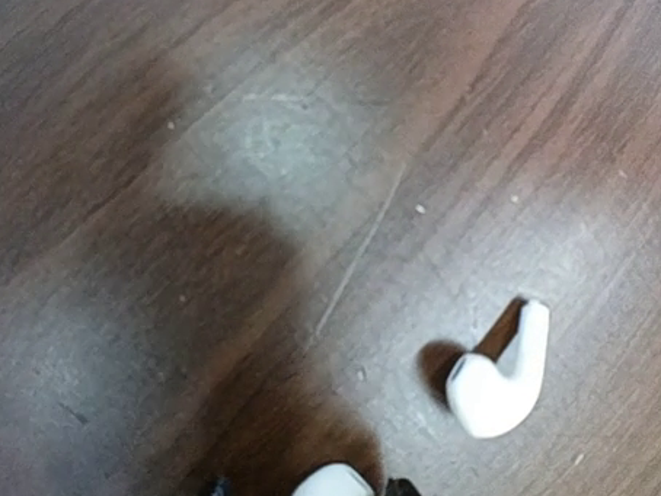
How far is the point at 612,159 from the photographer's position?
0.11 meters

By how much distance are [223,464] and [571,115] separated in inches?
4.39

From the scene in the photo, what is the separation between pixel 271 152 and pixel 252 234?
1.7cm

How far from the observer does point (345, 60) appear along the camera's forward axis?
3.74 inches

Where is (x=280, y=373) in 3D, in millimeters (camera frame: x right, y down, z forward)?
(-10, 25, 96)

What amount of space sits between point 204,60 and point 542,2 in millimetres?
81

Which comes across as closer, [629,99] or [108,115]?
[108,115]

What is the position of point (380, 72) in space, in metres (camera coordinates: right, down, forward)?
(0.011, -0.036, 0.096)

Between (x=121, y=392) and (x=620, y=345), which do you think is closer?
(x=121, y=392)

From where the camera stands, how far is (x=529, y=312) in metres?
0.10

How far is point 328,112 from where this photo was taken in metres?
0.10

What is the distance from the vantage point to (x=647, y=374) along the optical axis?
0.370 feet

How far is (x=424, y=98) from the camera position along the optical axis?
9.8cm

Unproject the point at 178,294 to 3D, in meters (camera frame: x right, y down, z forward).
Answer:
(-0.029, 0.009, 0.092)

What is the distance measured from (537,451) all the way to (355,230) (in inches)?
2.84

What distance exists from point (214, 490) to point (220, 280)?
0.04m

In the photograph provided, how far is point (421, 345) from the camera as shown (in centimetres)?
10.1

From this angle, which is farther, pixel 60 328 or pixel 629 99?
pixel 629 99

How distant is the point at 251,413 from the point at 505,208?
0.227 ft

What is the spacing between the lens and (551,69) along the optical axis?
0.339 ft

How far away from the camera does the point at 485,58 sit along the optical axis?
0.329 ft
